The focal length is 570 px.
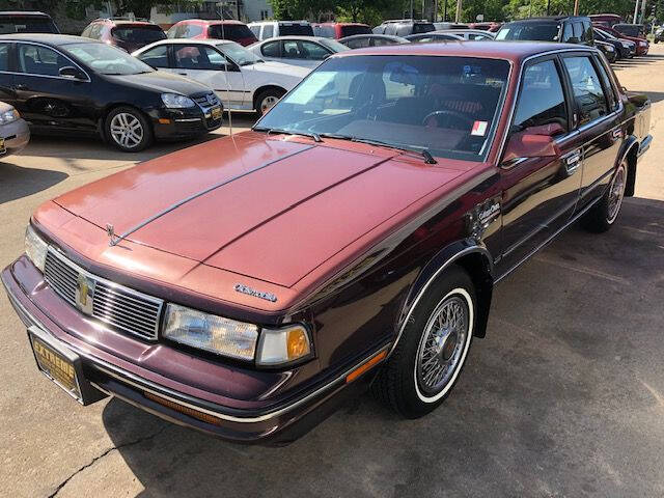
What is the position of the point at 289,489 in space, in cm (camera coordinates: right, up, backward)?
(-17, -99, -232)

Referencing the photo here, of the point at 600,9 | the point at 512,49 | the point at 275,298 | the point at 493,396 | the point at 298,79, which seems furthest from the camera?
the point at 600,9

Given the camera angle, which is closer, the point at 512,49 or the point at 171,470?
the point at 171,470

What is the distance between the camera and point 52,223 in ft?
8.49

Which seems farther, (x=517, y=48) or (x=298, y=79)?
(x=298, y=79)

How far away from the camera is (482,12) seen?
200 ft

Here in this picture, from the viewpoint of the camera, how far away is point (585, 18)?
15.4 metres

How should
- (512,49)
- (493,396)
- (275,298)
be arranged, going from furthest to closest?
(512,49) > (493,396) > (275,298)

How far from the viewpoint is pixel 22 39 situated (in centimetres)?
805

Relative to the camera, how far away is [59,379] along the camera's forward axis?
90.3 inches

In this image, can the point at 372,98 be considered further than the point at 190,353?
Yes

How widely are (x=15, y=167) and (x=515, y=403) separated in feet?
22.6

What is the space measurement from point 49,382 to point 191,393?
1449 millimetres

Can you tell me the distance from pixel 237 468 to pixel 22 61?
7.74 m

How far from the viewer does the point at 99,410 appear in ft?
9.14

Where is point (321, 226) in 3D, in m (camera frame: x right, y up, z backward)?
(-0.04, 0.09, -2.27)

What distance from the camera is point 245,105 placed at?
10336mm

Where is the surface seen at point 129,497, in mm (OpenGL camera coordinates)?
(-818, -1002, -2281)

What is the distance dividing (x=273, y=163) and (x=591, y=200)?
272cm

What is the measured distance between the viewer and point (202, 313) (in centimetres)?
197

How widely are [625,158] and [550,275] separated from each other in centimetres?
151

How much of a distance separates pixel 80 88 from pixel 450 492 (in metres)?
7.49

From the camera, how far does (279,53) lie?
11.5m
